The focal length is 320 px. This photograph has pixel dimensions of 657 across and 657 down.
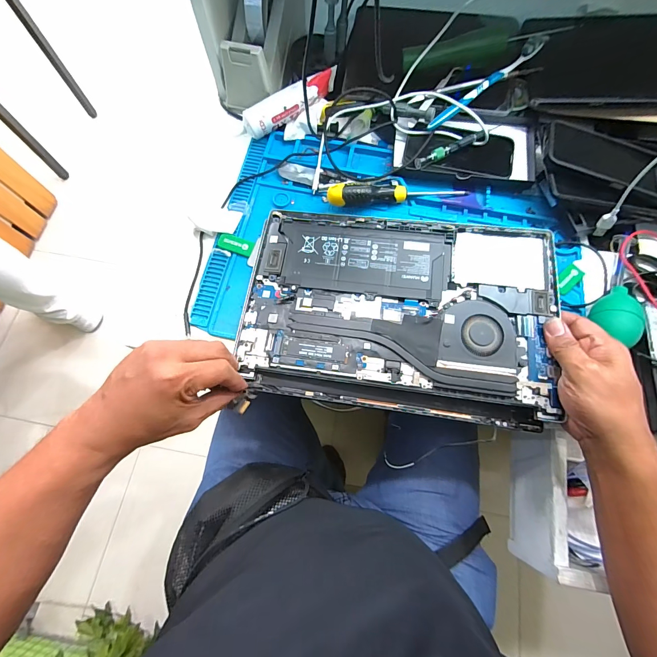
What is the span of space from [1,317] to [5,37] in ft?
3.084

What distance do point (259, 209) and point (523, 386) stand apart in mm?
391

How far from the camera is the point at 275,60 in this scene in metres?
0.461

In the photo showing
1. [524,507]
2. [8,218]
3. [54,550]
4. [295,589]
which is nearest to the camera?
[295,589]

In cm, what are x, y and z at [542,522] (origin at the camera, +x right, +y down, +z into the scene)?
(24.9, 22.5, 37.2)

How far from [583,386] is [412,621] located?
246 millimetres

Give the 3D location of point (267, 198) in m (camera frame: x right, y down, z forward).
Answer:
(-0.085, -0.182, 0.447)

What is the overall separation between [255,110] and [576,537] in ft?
2.322

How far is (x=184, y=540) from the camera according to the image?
433 millimetres

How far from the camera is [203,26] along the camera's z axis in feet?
1.362

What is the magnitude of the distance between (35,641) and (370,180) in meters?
1.470

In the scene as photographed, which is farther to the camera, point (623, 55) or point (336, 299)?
point (623, 55)

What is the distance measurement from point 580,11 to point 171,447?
1.372 metres

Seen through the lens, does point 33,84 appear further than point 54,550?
Yes

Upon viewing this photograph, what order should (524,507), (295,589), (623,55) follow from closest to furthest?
(295,589)
(524,507)
(623,55)

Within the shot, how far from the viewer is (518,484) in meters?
0.431

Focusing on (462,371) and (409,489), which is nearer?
(462,371)

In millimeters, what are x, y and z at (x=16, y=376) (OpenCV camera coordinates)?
(-1105, 169, 1133)

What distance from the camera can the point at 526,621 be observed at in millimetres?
940

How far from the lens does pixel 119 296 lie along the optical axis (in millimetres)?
1211

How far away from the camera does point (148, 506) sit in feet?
3.346

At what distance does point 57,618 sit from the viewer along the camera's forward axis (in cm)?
93.3

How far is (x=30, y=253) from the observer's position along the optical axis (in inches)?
49.32
